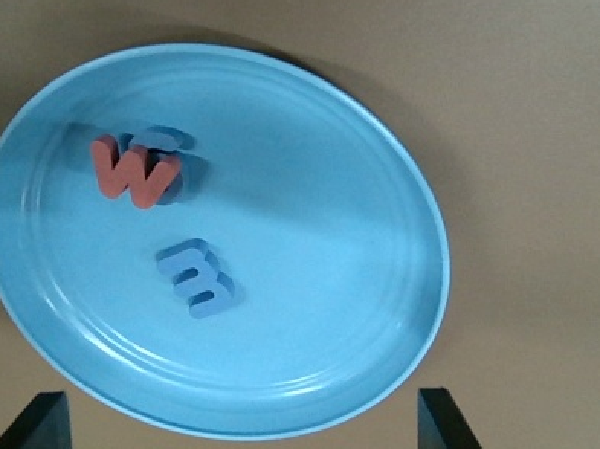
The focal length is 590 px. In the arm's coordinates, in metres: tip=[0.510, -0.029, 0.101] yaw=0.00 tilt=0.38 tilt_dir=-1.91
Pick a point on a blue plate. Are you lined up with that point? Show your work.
Blue plate: pixel (313, 209)
Spot straight below the gripper: (286, 218)
Gap right in the picture: about 0.011 m
Gap up in the picture: about 0.005 m
Picture right, in the arm's axes = (cos(yaw), sin(yaw)) = (cos(0.00), sin(0.00)) = (1.000, 0.000)
Picture up, in the arm's axes = (-sin(yaw), cos(yaw)) = (0.000, 1.000)
Move = gap right * picture right + gap up * picture up = 0.011 * (1.000, 0.000) + 0.005 * (0.000, 1.000) = (0.011, 0.005) m
Target = tip + move = (0.510, -0.029) + (0.011, 0.005) = (0.521, -0.024) m
Distance to move = sqrt(0.011^2 + 0.005^2) = 0.012 m
Lined up (within 0.02 m)? 0.012 < 0.02, so yes
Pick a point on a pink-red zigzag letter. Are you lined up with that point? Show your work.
Pink-red zigzag letter: pixel (122, 173)
Spot straight below the gripper: (286, 218)
Gap right in the picture: about -0.063 m
Gap up in the picture: about 0.026 m
Picture right, in the arm's axes = (cos(yaw), sin(yaw)) = (cos(0.00), sin(0.00)) = (1.000, 0.000)
Picture up, in the arm's axes = (-sin(yaw), cos(yaw)) = (0.000, 1.000)
Move = gap right * picture right + gap up * picture up = -0.063 * (1.000, 0.000) + 0.026 * (0.000, 1.000) = (-0.063, 0.026) m
Target = tip + move = (0.510, -0.029) + (-0.063, 0.026) = (0.447, -0.003) m
Distance to move = sqrt((-0.063)^2 + 0.026^2) = 0.068 m
Lined up (within 0.02 m)? 0.068 >= 0.02, so no
